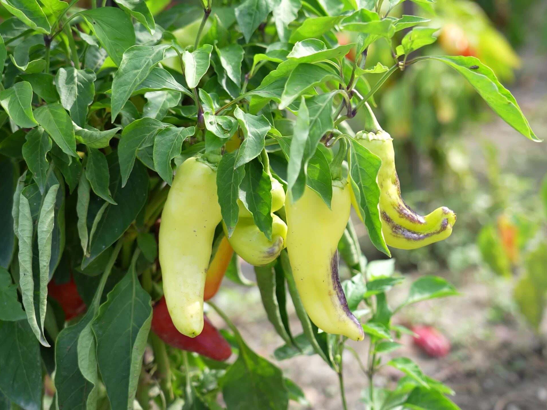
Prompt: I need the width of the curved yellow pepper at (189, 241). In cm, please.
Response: Best guess: 3.7 cm.

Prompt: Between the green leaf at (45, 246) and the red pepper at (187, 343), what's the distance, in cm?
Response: It's about 18.7 cm.

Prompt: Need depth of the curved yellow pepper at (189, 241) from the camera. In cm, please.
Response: 61.6 cm from the camera.

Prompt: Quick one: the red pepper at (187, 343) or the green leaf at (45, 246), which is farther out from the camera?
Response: I'd go with the red pepper.

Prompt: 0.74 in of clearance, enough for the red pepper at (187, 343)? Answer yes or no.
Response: No.

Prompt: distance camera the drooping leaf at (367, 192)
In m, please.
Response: I'd estimate 0.604 m.

